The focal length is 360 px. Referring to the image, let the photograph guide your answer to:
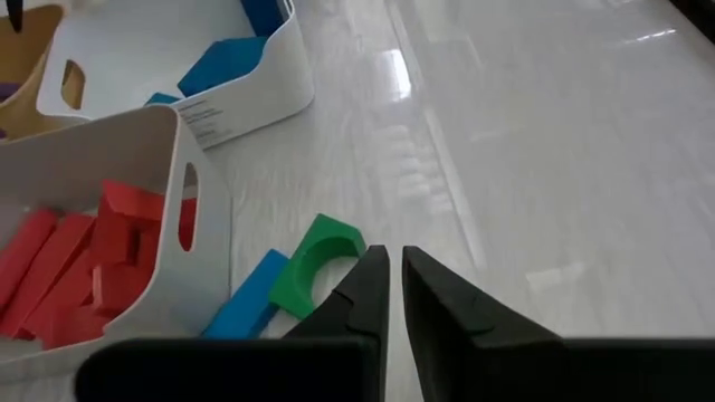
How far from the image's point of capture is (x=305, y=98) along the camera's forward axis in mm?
310

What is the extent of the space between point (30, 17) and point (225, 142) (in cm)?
22.9

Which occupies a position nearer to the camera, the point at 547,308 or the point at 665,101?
the point at 547,308

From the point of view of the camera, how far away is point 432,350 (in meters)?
0.077

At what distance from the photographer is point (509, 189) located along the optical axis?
0.248 metres

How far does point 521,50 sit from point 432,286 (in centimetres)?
30.0

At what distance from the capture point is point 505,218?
0.780 ft

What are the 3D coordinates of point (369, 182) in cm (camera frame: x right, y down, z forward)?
(0.9, -1.5, 27.2)

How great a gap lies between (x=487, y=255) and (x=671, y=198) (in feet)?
0.387

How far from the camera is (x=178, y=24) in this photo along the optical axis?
0.352m

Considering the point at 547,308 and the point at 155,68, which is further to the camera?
the point at 155,68

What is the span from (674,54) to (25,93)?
48.7cm

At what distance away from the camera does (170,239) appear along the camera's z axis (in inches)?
7.29

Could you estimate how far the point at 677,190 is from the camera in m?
0.225

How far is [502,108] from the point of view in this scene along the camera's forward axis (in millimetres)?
282

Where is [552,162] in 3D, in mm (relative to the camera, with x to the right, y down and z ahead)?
(134, -28, 251)

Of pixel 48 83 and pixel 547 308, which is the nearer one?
pixel 547 308

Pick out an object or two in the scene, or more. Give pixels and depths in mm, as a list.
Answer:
- blue block (247, 307): 222 mm
- green arch block (318, 262): 235 mm
